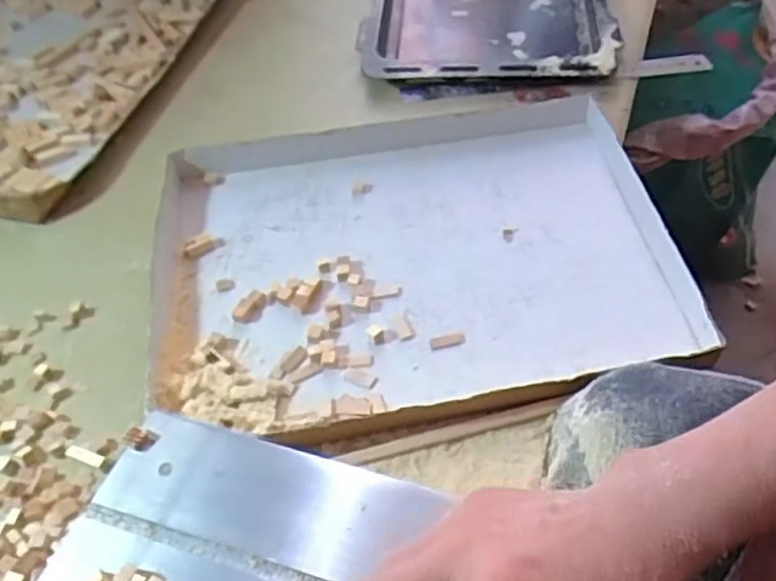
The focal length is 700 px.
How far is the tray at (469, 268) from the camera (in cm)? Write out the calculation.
Endpoints: (146, 395), (712, 319)
Actual size ≈ 46.8 cm
Apparent size = √((712 - 146)² + (395 - 319)²) = 571 px
Depth = focal length · actual size / apparent size = 700 · 46.8 / 571 = 57.4 cm
